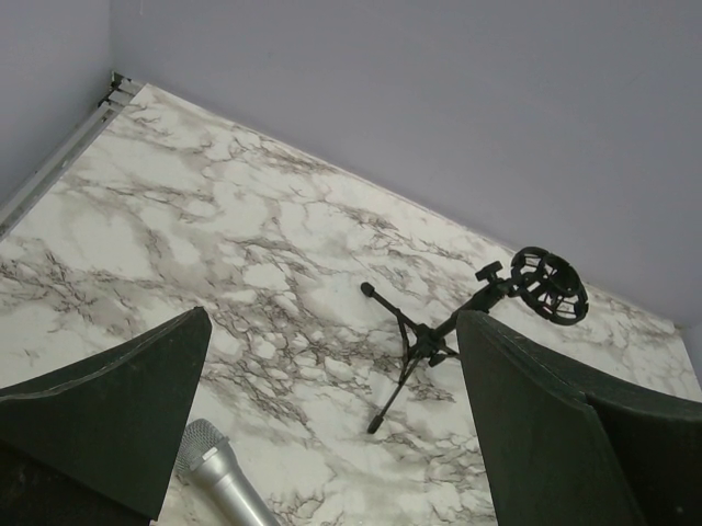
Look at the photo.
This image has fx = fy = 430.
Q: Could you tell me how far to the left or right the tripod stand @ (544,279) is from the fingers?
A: 21.2 cm to the right
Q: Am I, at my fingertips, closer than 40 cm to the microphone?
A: yep
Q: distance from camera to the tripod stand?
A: 46.0 cm
